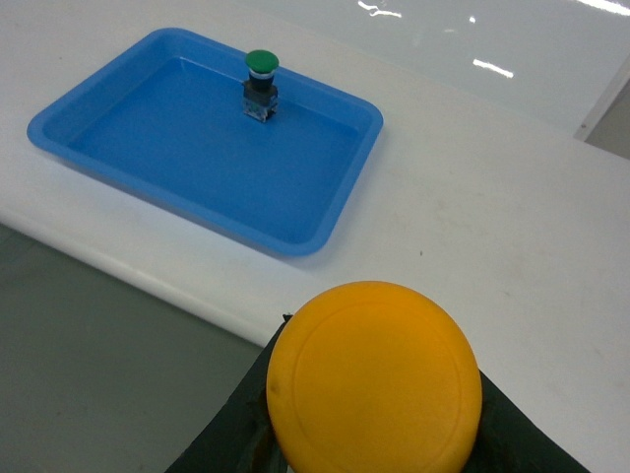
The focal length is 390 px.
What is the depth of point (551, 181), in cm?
53.0
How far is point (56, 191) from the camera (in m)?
0.38
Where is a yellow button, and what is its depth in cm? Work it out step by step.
Position in the image: (375, 383)
Endpoints: (267, 377), (478, 377)
Size in pixels = 478 - 267 = 211 px
Real size: about 3.8 cm
Distance from the camera = focal length * real size / size in pixels = 390 * 3.8 / 211 = 7.0 cm
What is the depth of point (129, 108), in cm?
46.0
